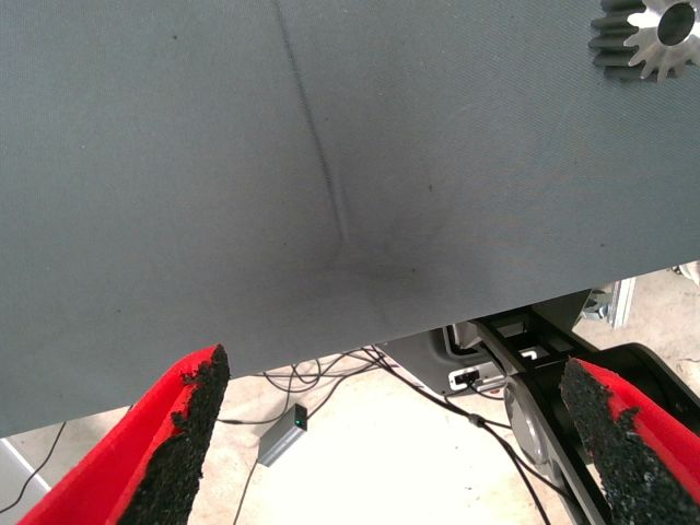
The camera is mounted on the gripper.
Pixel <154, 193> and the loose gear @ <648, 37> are 0.215 m apart.
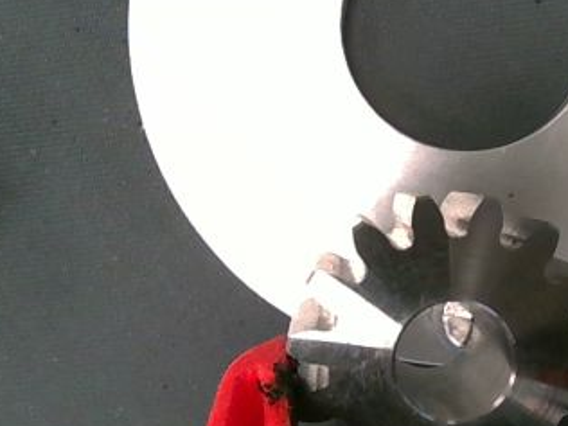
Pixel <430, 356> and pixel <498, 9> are 0.085 m apart.
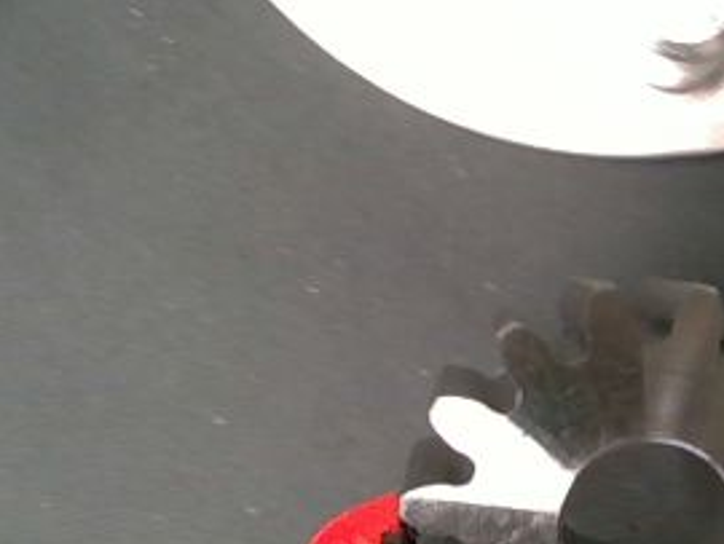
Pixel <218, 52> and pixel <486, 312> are 0.053 m apart.
